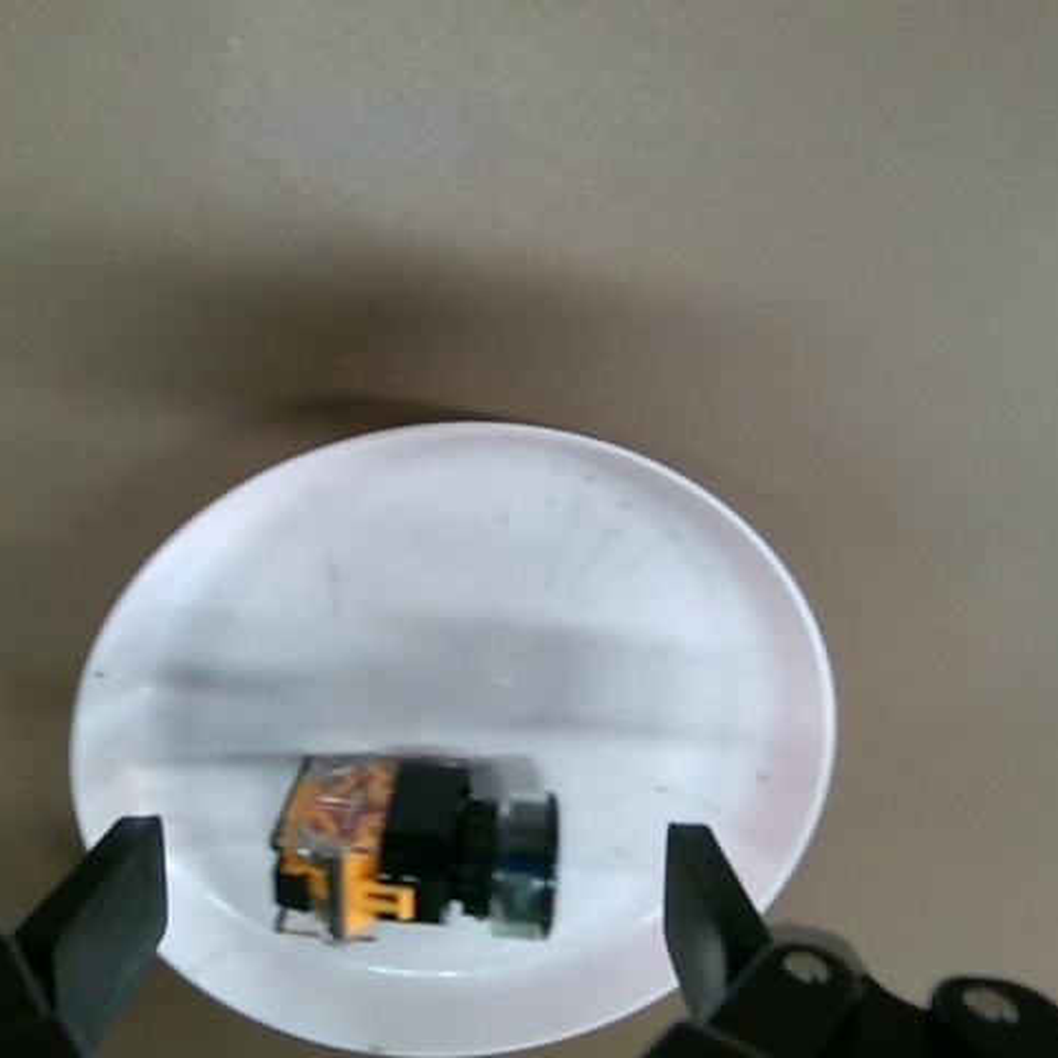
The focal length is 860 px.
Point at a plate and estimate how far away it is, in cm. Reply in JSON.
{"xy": [521, 600], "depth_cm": 21.2}
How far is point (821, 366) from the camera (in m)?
0.198
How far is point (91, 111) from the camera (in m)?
0.168
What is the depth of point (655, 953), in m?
0.243
